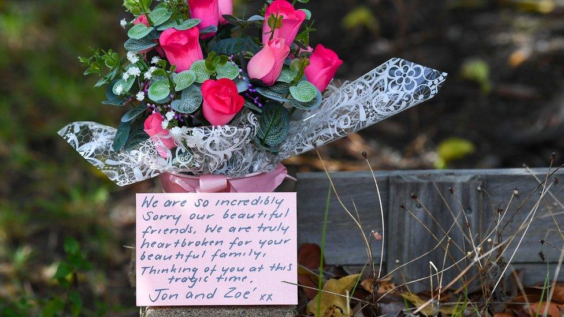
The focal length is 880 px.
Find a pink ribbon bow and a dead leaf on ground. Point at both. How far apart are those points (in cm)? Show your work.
Pink ribbon bow: pixel (225, 182), depth ~ 81.1 cm
Dead leaf on ground: pixel (333, 299), depth ~ 84.7 cm
Offset in the image plane ~ 15.3 cm
Depth offset = 84.7 - 81.1 = 3.6 cm
Total distance = sqrt(offset in the image plane**2 + depth offset**2) = sqrt(15.3**2 + 3.6**2) = 15.7 cm
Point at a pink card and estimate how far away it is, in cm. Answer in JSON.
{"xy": [216, 248], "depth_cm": 80.1}
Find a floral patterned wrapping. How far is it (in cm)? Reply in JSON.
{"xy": [240, 133], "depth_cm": 78.0}
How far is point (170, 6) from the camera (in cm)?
79.1
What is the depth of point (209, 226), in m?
0.801
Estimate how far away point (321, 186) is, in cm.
93.4
